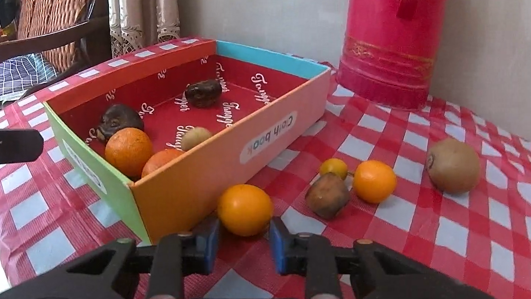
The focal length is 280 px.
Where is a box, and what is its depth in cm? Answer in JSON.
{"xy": [188, 189], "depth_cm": 15.6}
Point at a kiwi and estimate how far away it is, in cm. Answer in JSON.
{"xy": [452, 164], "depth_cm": 18.7}
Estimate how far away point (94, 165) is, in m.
0.15
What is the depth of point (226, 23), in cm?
62.0
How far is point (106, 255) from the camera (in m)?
0.08
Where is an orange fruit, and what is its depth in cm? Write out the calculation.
Pixel: (244, 211)
Opposite edges: (233, 233), (255, 186)
Span in pixels = √((255 − 233)² + (233 − 186)²) = 52 px
Actual span ≈ 3.1 cm
Distance = focal length × actual span / span in pixels = 280 × 3.1 / 52 = 16.7 cm
